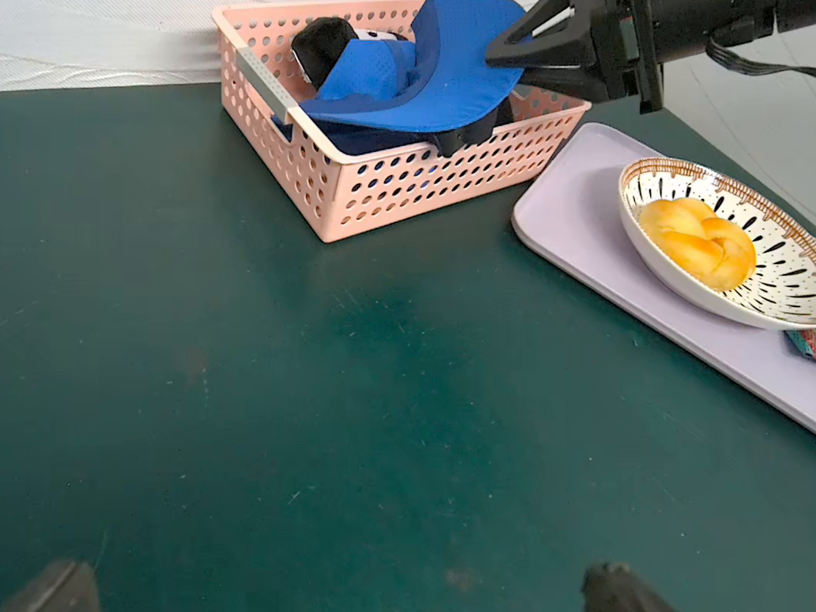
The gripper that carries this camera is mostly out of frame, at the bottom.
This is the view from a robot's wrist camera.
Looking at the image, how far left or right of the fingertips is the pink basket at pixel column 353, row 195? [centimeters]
About 1.2 cm to the right, I think.
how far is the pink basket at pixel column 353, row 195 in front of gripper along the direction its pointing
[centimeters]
Estimated 30.2 cm.
